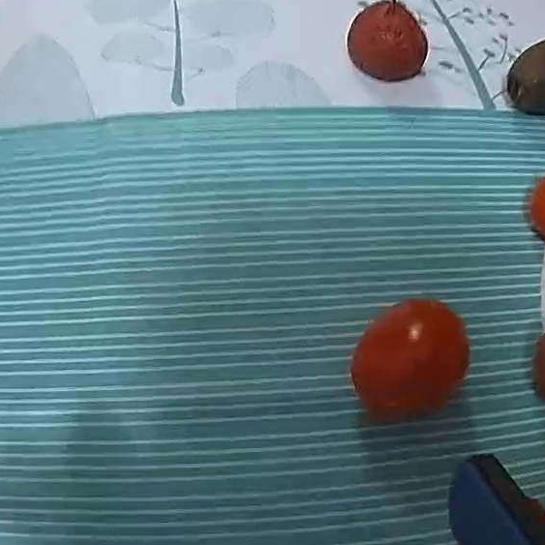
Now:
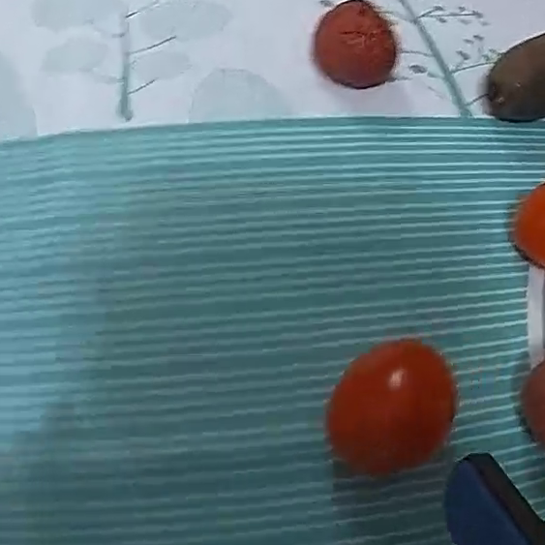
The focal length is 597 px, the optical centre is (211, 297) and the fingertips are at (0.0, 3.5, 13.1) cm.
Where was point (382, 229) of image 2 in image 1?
[408, 207]
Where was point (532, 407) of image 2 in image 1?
[543, 370]
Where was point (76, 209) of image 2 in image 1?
[128, 182]
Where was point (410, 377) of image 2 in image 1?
[427, 332]
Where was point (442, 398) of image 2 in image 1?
[457, 352]
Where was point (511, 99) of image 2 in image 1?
[530, 93]
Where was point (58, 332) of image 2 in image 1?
[107, 289]
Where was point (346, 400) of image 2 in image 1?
[368, 352]
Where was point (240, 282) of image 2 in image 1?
[277, 249]
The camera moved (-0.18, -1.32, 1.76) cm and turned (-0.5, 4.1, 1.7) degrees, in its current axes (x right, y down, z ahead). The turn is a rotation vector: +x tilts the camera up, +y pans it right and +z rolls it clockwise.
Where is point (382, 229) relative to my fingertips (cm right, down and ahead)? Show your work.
In image 1: (408, 207)
Lens distortion: too large to triangulate
Depth: about 18.2 cm
Right of the camera: about 5.4 cm
Down from the camera: about -2.1 cm
Offset = (right, down, depth) - fingertips = (5.4, -2.1, 18.2) - (0.0, 3.5, 13.1) = (5.4, -5.6, 5.1) cm
Between the fingers? no
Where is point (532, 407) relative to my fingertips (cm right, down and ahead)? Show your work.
In image 1: (543, 370)
Lens distortion: too large to triangulate
Depth: about 14.3 cm
Right of the camera: about 8.7 cm
Down from the camera: about 3.0 cm
Offset = (right, down, depth) - fingertips = (8.7, 3.0, 14.3) - (0.0, 3.5, 13.1) = (8.7, -0.5, 1.2) cm
Between the fingers? no
